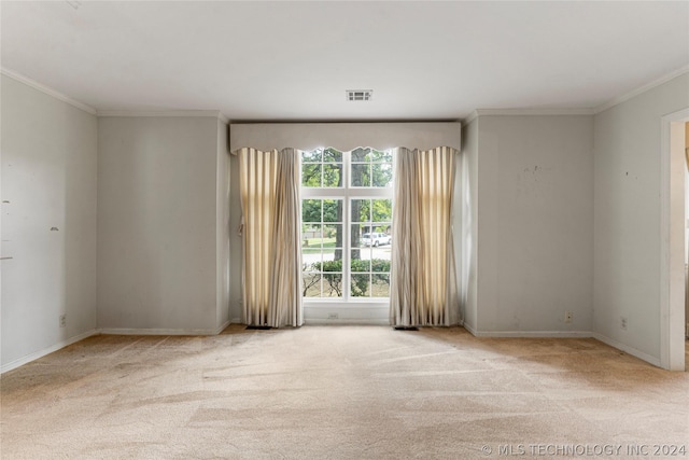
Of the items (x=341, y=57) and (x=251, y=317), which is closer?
(x=341, y=57)

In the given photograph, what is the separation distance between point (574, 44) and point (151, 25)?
2.96 metres

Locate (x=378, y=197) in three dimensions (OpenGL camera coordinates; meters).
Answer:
(0.45, 0.43, -5.25)

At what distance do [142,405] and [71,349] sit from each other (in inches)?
72.1

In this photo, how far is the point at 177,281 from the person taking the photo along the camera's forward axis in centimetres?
464

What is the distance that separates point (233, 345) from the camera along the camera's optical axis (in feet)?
13.8

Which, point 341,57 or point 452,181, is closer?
point 341,57

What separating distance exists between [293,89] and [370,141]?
4.59 ft

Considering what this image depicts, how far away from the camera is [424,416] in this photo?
2641 mm

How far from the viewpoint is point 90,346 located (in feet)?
13.6

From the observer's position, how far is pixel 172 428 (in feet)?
8.19

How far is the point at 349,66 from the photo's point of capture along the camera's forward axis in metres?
3.25

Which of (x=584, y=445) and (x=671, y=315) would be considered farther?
(x=671, y=315)

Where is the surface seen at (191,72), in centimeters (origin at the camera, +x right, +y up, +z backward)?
(-133, 137, -341)

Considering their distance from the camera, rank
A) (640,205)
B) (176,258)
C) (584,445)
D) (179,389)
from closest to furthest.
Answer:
(584,445)
(179,389)
(640,205)
(176,258)

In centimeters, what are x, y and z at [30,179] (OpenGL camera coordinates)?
(-294, 47, -367)

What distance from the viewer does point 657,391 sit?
304cm

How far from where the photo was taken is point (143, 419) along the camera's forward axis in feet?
8.53

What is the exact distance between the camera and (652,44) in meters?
2.85

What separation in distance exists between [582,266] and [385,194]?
2476 millimetres

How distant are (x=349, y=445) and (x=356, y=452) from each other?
0.29ft

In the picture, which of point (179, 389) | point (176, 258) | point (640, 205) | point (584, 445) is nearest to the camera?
point (584, 445)

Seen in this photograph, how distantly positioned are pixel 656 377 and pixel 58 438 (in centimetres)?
447
